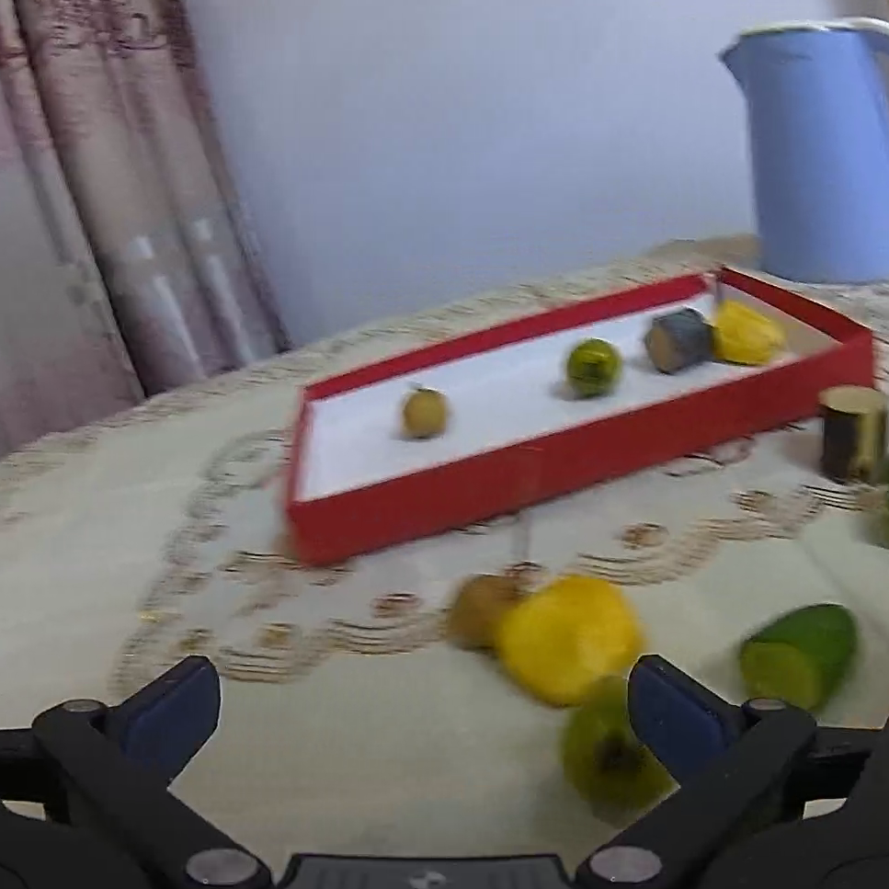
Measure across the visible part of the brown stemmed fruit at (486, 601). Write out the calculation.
Actual size ≈ 3.0 cm
Edge pixels: (460, 646), (502, 574)
Size in the image = √((502 − 460)² + (646 − 574)²) = 83 px
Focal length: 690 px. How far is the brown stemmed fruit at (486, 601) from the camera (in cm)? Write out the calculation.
Depth = focal length × actual size ÷ size in the image = 690 × 3.0 ÷ 83 = 24.9 cm
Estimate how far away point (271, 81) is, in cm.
116.0
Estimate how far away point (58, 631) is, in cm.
33.4
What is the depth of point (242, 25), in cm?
110.3
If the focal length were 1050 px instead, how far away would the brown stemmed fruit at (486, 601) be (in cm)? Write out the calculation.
Depth = focal length × actual size ÷ size in the image = 1050 × 3.0 ÷ 83 = 38.0 cm
